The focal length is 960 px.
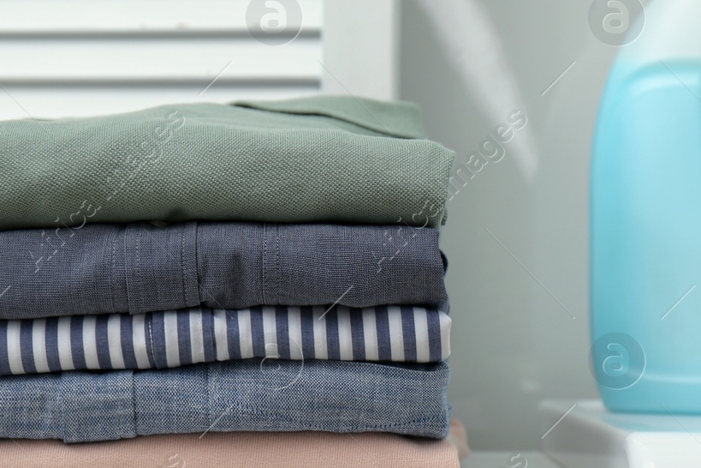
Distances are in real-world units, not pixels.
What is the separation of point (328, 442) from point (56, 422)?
0.14 meters

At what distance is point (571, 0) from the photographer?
2.63 ft

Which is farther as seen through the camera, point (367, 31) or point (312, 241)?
point (367, 31)

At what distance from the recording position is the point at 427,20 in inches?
31.9

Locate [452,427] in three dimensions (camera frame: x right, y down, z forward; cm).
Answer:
(7, 14, 68)

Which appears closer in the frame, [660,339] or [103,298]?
[103,298]

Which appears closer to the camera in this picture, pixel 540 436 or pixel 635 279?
pixel 635 279

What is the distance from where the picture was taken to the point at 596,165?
64 centimetres

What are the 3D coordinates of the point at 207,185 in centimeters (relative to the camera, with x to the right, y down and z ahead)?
(-7, -3, 50)

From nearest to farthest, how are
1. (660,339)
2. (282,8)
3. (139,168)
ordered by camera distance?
(139,168) < (660,339) < (282,8)

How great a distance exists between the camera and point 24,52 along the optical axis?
754 millimetres

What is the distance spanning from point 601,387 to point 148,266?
12.3 inches

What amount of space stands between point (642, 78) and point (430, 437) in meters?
0.28

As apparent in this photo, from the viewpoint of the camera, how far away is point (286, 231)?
507 millimetres

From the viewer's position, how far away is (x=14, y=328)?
1.71 feet

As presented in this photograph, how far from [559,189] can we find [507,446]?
22cm

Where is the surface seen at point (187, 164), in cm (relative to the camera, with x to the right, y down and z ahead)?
(-8, -4, 50)

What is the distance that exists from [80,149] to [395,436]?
22 centimetres

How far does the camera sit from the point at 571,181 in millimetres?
802

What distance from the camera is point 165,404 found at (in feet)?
1.67

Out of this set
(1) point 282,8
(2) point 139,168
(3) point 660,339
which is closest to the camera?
(2) point 139,168

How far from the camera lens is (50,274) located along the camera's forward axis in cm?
51

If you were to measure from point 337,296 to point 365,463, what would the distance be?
0.09 metres
